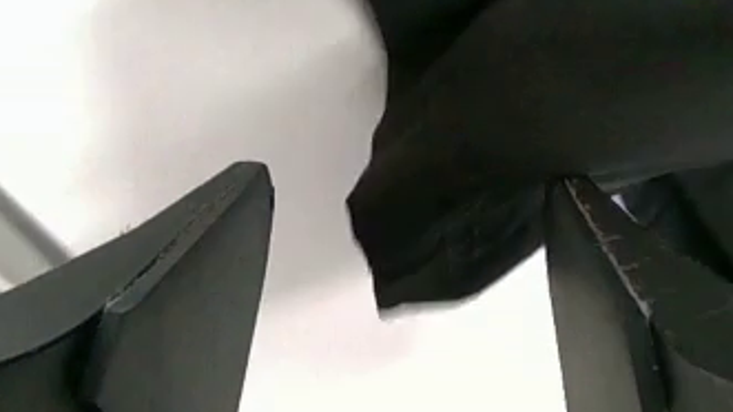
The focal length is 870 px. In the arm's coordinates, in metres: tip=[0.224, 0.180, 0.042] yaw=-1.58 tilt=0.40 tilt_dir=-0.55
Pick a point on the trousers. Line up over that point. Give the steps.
Trousers: at (452, 213)
Going straight down, the gripper lands at: (387, 128)
Gap right in the image ≈ 0.010 m
Gap up in the image ≈ -0.015 m
Image right, in the arm's axes = (cos(yaw), sin(yaw)) = (cos(-1.58), sin(-1.58)) = (-0.009, -1.000)
Image up, in the arm's axes = (-sin(yaw), cos(yaw)) = (1.000, -0.009)
Move = gap right × image right + gap up × image up = 0.010 × (-0.009, -1.000) + (-0.015) × (1.000, -0.009) = (-0.015, -0.010) m
Goal = tip + move = (0.224, 0.180) + (-0.015, -0.010) = (0.209, 0.170) m
Length of the move = √((-0.015)² + (-0.010)²) = 0.018 m
Lined up already (within 0.02 m)? 0.018 < 0.02, so yes
